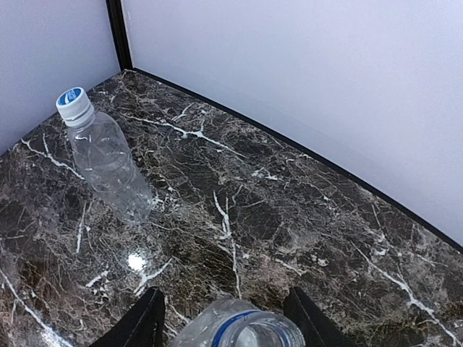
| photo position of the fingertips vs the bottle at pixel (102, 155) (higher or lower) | lower |
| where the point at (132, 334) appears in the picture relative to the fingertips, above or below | below |
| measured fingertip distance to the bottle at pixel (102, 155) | 0.19 m |
